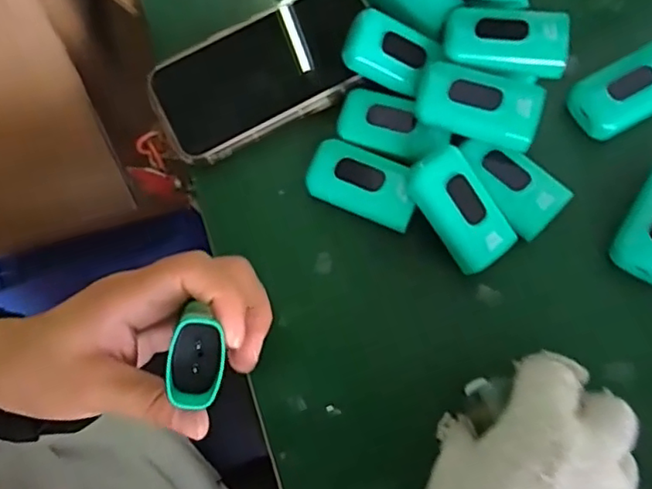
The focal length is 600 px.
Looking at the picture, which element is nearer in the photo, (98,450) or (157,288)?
(157,288)

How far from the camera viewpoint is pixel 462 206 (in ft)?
1.06

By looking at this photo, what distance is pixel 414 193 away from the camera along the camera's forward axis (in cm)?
32.6

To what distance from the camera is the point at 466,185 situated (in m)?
0.32

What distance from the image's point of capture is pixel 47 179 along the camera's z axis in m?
0.44

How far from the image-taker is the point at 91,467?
407mm

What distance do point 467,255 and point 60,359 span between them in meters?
0.21

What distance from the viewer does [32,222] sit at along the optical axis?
0.45 m

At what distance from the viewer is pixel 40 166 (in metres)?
0.44

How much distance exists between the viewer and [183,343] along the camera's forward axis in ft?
0.84

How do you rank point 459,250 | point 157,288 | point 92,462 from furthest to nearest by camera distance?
point 92,462 → point 459,250 → point 157,288

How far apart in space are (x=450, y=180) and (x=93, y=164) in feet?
0.89

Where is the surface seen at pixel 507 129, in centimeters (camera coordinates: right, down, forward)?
(10.1, -6.4, 33.6)

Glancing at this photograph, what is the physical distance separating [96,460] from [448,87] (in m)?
0.34

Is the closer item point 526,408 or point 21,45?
point 526,408

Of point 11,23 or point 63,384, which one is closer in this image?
point 63,384

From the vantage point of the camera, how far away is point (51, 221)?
0.46 metres

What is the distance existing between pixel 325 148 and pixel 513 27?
0.12 m

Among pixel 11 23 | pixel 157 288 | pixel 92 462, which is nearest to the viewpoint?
pixel 157 288

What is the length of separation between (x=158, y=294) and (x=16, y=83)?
24.0cm

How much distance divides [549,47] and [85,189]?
33.4cm

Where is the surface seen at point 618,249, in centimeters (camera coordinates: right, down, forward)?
(16.1, 0.3, 33.5)

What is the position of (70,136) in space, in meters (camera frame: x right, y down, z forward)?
(-0.184, -0.078, 0.428)
